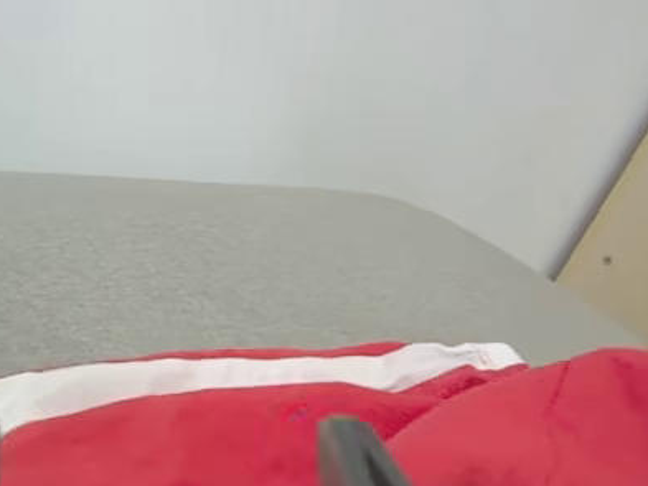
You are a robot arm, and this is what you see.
The camera is separated from point (210, 191) by 0.531 m.
In the depth comparison of point (145, 2) and point (73, 190), the closer one is point (73, 190).
Point (446, 302) lies at roughly 0.517 m from the camera.
